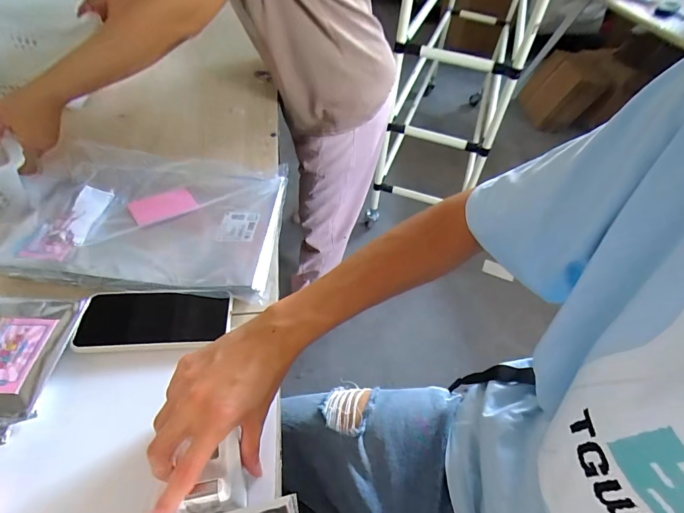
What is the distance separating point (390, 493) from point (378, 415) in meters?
0.088

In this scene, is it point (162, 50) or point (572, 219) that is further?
point (162, 50)

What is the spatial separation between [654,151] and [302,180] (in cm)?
85.0

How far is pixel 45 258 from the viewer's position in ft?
1.627

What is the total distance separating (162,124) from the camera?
0.811 meters

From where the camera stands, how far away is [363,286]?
14.82 inches

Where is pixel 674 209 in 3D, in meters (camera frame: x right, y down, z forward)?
(0.203, -0.029, 0.224)

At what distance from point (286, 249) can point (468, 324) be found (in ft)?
2.627

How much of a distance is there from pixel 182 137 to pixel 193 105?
0.074 m

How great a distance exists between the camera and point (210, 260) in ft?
1.720

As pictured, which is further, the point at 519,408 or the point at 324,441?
the point at 324,441

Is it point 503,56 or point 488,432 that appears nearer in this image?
point 488,432

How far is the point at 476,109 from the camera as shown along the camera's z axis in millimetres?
2624

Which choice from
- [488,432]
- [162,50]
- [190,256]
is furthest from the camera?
[162,50]

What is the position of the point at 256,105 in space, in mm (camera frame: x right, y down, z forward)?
(-181, -321, 855)

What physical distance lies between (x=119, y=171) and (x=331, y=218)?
1.797 ft

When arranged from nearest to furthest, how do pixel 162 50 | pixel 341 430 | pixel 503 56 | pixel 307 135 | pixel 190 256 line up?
pixel 341 430 → pixel 190 256 → pixel 162 50 → pixel 307 135 → pixel 503 56

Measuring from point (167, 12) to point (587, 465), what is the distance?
33.24 inches

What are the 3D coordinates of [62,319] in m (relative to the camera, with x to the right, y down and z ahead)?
(-0.313, 0.073, 0.447)

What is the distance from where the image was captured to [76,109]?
78.0cm

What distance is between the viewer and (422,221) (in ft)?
1.328

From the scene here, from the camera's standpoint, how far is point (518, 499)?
0.332 m

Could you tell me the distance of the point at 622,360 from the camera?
23.9cm
